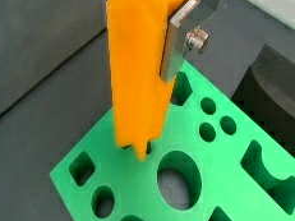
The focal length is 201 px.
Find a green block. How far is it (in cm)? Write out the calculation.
Location: (101, 185)
Edge pixels: (69, 152), (286, 152)
Apparent size = 286 - 69 = 217 px
Actual size ≈ 27.5 cm
Depth = focal length · actual size / apparent size = 201 · 27.5 / 217 = 25.5 cm
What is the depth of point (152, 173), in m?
0.24
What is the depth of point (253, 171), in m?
0.27
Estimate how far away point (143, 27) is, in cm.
12.0
